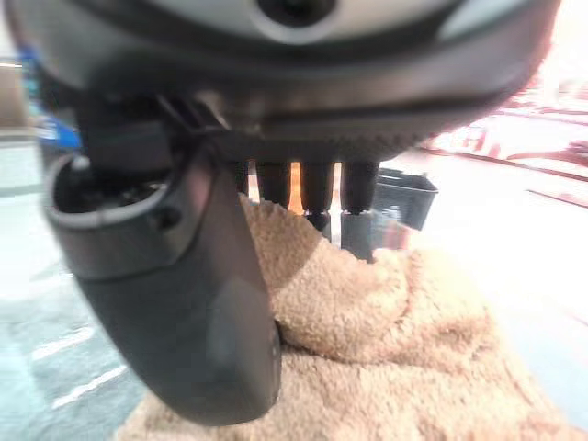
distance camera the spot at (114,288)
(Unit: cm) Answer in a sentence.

From the lens, the spot at (114,288) is about 5.0 cm away.

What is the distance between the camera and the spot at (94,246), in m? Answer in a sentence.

Along the camera's viewing axis, the spot at (94,246) is 0.046 m out.

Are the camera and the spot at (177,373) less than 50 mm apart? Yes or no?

no

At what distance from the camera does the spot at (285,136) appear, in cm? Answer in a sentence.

Looking through the camera, the spot at (285,136) is about 6.2 cm away.

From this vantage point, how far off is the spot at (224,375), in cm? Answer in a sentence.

In camera coordinates, the spot at (224,375) has a depth of 6.4 cm.

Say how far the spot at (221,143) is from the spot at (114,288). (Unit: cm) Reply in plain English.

Straight-line distance, the spot at (221,143) to the spot at (114,288): 3.6 cm.

